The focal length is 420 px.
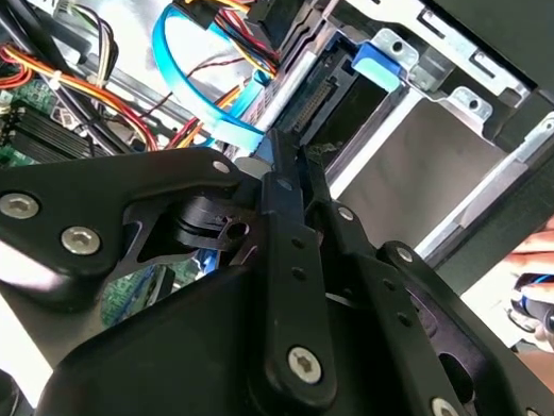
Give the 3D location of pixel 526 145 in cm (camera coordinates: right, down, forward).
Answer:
(8.8, -2.2, 15.0)

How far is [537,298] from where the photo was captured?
366 millimetres

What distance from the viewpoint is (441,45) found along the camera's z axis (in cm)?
13.2

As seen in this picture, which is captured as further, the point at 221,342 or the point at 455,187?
the point at 455,187

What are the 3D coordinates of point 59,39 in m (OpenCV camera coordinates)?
(-0.150, -0.115, 0.275)

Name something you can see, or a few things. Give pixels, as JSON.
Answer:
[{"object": "blue flat cable", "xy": [180, 77]}]

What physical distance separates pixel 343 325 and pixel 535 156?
10.9 cm

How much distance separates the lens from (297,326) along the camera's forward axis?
0.071 m

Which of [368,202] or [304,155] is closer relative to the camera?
[304,155]

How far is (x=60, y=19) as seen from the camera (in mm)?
269

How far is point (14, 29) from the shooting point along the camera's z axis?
0.181 m

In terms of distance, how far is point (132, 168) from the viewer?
0.092 meters

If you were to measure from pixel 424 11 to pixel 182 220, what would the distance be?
95 millimetres

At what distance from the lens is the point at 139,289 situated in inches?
14.05

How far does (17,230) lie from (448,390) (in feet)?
0.247

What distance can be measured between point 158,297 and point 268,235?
237 mm

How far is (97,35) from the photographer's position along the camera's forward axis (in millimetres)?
277

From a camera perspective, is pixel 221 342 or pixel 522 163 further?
pixel 522 163
